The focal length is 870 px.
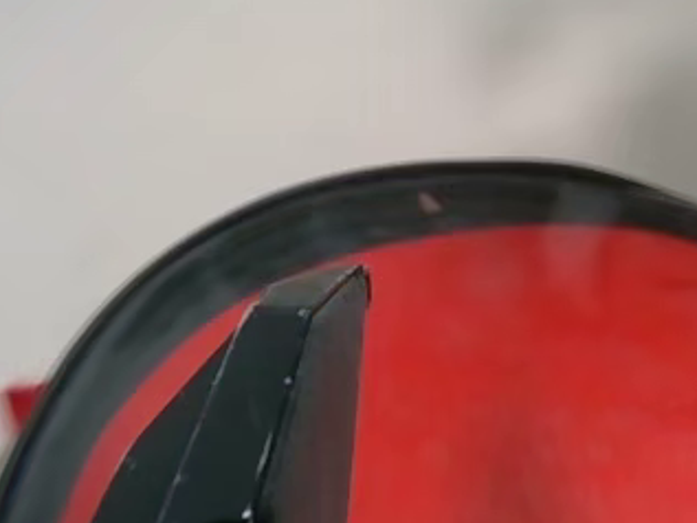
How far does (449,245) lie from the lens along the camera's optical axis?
23.1 cm

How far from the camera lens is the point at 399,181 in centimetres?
23.9

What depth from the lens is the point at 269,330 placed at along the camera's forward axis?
0.258ft

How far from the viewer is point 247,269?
0.24 m

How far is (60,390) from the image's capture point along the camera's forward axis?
0.20m

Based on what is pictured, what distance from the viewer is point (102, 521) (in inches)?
2.57

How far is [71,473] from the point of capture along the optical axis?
0.19 m

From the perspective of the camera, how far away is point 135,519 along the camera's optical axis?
0.06 meters

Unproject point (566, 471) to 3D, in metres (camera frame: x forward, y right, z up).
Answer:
(0.173, 0.044, -0.043)

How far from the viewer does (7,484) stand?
185mm
